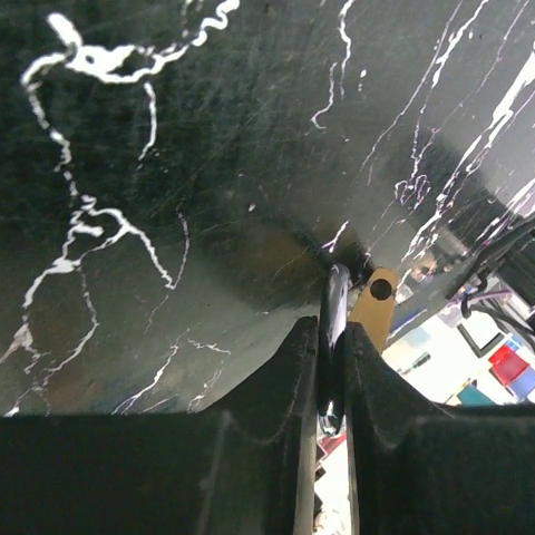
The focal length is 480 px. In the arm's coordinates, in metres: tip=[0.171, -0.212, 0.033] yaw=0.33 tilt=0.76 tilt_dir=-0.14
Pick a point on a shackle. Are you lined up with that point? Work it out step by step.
Shackle: at (334, 301)
Spot straight below the gripper: (285, 277)
Error right in the picture ≈ 0.004 m
Error up in the picture ≈ 0.012 m (measured in the arm's xy plane; from this camera angle, the point appears below the landing spot)
Picture right, in the arm's axes = (cos(yaw), sin(yaw)) = (cos(0.33), sin(0.33)) = (0.946, 0.324)
Picture up, in the arm's axes = (-sin(yaw), cos(yaw)) = (-0.324, 0.946)
Move = error right × picture right + error up × picture up = 0.004 × (0.946, 0.324) + 0.012 × (-0.324, 0.946) = (0.000, 0.013) m
Goal = tip + move = (0.171, -0.212) + (0.000, 0.013) = (0.171, -0.199) m
Distance to move = √(0.000² + 0.013²) = 0.013 m
Lined up (within 0.02 m)? 0.013 < 0.02, so yes
